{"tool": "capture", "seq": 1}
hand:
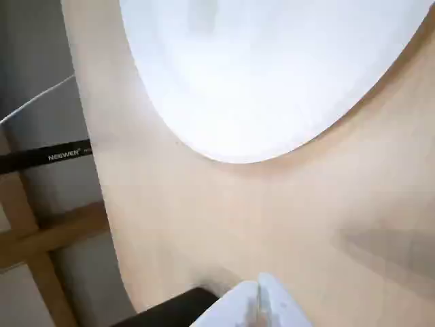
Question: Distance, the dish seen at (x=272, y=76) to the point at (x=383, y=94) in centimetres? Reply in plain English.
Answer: The vector from the dish seen at (x=272, y=76) to the point at (x=383, y=94) has a length of 4.2 cm.

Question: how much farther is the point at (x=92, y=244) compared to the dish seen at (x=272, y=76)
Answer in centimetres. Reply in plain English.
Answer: Subtracting the depth of the dish seen at (x=272, y=76) from that of the point at (x=92, y=244) gives 60.8 cm.

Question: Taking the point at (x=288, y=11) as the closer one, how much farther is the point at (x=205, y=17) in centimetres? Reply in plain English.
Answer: The extra depth of the point at (x=205, y=17) over the point at (x=288, y=11) is 3.1 cm.

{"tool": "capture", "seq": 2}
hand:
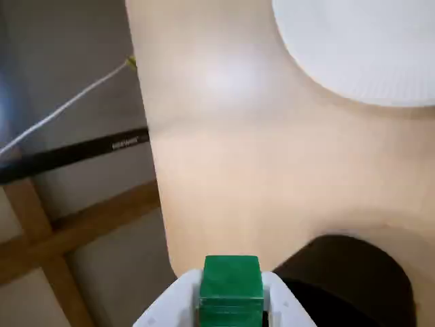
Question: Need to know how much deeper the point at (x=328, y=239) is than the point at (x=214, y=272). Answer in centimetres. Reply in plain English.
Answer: The depth gap between the point at (x=214, y=272) and the farther point at (x=328, y=239) is 13.6 cm.

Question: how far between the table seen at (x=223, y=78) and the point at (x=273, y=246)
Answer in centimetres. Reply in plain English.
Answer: The 3D distance between the table seen at (x=223, y=78) and the point at (x=273, y=246) comes to 20.6 cm.

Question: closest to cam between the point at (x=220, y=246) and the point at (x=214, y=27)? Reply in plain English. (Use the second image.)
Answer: Of the point at (x=220, y=246) and the point at (x=214, y=27), the one in front from the camera's view is the point at (x=214, y=27).

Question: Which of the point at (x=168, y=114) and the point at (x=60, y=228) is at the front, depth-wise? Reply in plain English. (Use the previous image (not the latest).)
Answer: In the comparison between the point at (x=168, y=114) and the point at (x=60, y=228), the closer to the camera is the point at (x=168, y=114).

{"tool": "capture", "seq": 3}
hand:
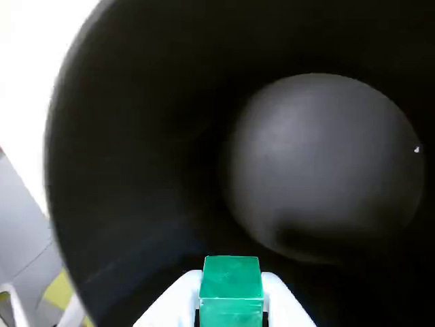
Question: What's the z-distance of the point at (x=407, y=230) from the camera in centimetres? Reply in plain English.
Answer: The estimated depth of the point at (x=407, y=230) from the camera is 11.1 cm.

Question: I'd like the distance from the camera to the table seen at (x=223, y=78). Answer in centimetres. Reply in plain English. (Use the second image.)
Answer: From the lens, the table seen at (x=223, y=78) is about 25.2 cm away.

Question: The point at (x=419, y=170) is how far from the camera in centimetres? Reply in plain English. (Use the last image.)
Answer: The point at (x=419, y=170) appears at a camera distance of 10.2 cm.

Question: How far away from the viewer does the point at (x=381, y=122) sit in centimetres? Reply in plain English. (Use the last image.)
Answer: The camera is separated from the point at (x=381, y=122) by 10.3 cm.

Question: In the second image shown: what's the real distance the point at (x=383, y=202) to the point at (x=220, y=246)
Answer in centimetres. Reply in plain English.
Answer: From the point at (x=383, y=202) to the point at (x=220, y=246) it is 22.4 cm.

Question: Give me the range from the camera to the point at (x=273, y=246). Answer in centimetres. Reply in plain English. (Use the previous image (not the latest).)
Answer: The point at (x=273, y=246) sits 29.1 cm from the camera.

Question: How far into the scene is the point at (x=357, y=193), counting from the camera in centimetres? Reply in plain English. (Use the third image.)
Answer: The range from the camera to the point at (x=357, y=193) is 11.6 cm.

